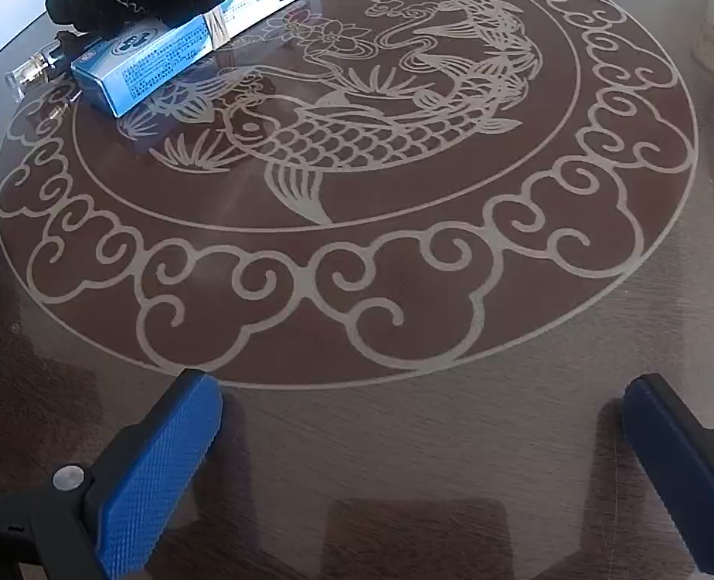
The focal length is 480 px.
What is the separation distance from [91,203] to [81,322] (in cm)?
5.3

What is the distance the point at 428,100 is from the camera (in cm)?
17.4

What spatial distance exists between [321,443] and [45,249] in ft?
0.429

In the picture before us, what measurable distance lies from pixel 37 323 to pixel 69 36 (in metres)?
0.171

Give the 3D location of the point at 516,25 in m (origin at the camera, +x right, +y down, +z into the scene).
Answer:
(0.077, -0.132, 0.201)

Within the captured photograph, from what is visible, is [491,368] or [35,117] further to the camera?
[35,117]

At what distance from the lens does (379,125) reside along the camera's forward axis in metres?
0.169

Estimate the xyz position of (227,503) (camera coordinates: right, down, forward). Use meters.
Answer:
(-0.033, 0.054, 0.108)

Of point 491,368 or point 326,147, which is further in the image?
point 326,147

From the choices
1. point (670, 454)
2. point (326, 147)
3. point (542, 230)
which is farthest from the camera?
point (326, 147)

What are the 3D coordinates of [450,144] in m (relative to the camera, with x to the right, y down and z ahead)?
(0.032, -0.052, 0.160)

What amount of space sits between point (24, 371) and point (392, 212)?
137mm

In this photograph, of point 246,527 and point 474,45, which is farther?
point 474,45

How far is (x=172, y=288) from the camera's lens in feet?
0.464

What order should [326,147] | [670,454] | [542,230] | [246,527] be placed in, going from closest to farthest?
1. [670,454]
2. [246,527]
3. [542,230]
4. [326,147]

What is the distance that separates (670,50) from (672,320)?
167mm

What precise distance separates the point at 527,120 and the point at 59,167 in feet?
0.663

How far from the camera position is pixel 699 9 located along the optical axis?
0.696 ft

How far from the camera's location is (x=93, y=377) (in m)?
0.129

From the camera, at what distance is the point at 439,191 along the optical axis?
0.150 meters

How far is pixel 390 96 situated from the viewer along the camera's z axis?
0.177 meters

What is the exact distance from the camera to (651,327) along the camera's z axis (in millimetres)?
118

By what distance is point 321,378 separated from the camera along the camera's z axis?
0.123 metres
